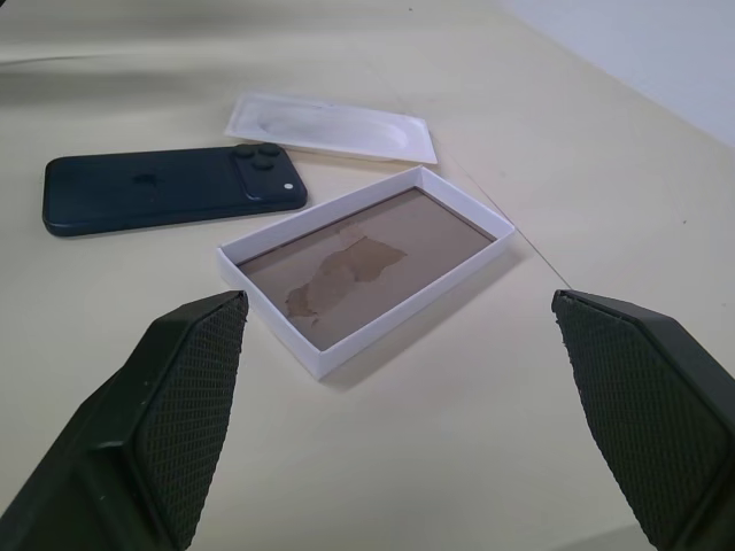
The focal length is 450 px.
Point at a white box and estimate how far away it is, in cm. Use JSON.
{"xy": [319, 362], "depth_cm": 20.4}
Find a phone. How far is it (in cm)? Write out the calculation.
Position in the image: (95, 194)
Edge pixels: (44, 199), (297, 174)
Size in pixels = √((297 - 44)² + (199 - 174)²) = 254 px
True size ≈ 15.4 cm
Depth = focal length × true size / size in pixels = 450 × 15.4 / 254 = 27.3 cm
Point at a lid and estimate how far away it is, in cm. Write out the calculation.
Position in the image: (300, 123)
Edge pixels: (233, 113), (430, 142)
Size in pixels = √((430 - 233)² + (142 - 113)²) = 199 px
True size ≈ 16.6 cm
Depth = focal length × true size / size in pixels = 450 × 16.6 / 199 = 37.5 cm
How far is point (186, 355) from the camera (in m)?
0.070
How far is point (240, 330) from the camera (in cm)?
9.8
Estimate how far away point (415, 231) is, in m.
0.294
